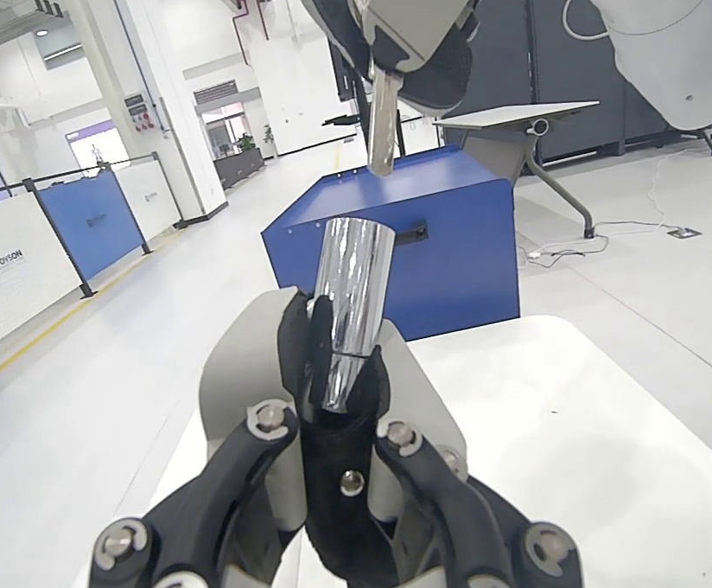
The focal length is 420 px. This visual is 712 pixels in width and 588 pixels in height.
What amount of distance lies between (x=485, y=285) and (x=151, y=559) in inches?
27.23

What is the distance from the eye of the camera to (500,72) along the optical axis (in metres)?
3.912

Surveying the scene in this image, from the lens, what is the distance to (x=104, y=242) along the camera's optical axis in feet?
14.604

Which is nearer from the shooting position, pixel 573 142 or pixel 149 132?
pixel 573 142

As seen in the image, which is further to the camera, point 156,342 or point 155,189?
point 155,189

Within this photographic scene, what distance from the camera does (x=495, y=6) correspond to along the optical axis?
3690mm

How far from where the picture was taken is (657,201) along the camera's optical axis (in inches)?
111.88

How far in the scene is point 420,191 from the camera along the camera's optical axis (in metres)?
0.710

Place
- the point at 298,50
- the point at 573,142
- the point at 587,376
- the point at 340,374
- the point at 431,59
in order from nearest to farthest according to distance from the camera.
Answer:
1. the point at 340,374
2. the point at 431,59
3. the point at 587,376
4. the point at 573,142
5. the point at 298,50

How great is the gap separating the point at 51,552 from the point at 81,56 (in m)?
6.518

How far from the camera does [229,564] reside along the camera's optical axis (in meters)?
0.065

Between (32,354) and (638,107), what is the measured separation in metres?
5.617

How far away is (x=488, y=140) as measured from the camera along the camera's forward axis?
277.9 cm

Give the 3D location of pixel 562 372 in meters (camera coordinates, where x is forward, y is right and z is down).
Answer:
(0.531, 0.267, 0.100)

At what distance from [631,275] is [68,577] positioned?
256.3 cm

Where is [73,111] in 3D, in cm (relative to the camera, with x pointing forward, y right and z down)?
(577.5, -402.0, -261.5)

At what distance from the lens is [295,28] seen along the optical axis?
664.3 centimetres
